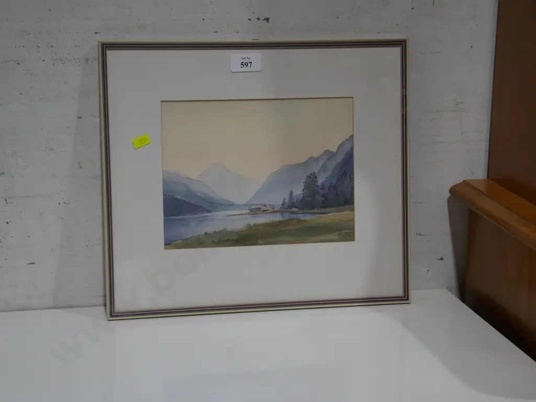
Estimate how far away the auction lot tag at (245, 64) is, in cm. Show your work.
Edge pixels: (230, 63), (261, 62)
Physical size ≈ 3.9 cm
Apparent size = √((261 - 230)² + (63 - 62)²) = 31 px
Focal length ≈ 1300 px
Depth = focal length × physical size / apparent size = 1300 × 3.9 / 31 = 163.5 cm
